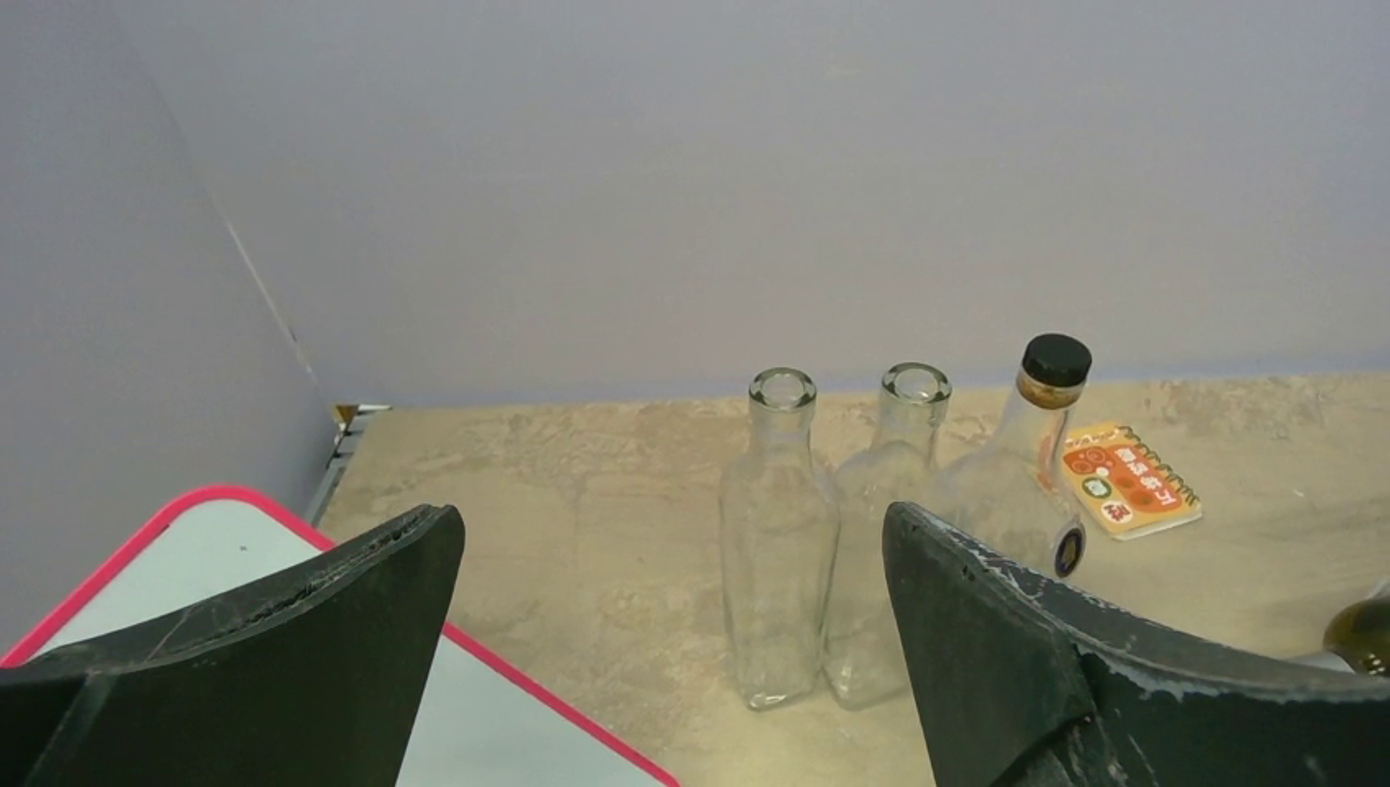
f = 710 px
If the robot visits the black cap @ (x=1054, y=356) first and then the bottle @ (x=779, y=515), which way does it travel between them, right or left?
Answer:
left
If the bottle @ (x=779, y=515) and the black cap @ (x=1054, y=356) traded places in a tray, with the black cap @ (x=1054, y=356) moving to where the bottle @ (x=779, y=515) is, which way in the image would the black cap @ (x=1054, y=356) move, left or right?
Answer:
left
